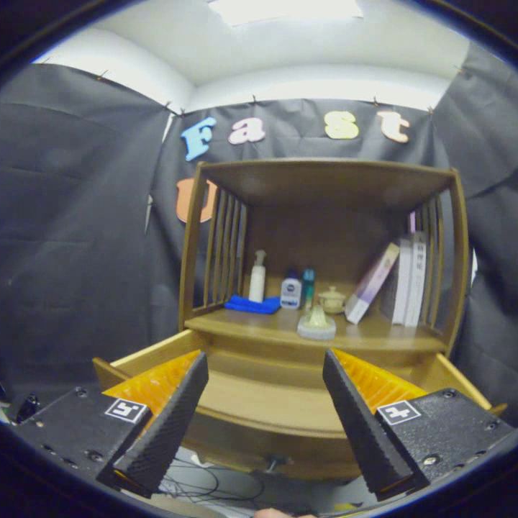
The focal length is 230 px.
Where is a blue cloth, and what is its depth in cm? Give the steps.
Location: (241, 304)
Endpoints: (225, 303), (279, 305)
Size in pixels = √((279 − 225)² + (305 − 303)²) = 54 px
Physical size ≈ 15.0 cm
Distance = focal length × physical size ÷ size in pixels = 230 × 15.0 ÷ 54 = 63.9 cm
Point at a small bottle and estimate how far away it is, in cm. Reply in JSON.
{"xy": [289, 285], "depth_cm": 70.3}
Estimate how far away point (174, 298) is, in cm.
118.2
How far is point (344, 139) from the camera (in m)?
1.089
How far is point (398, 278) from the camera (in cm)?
52.0
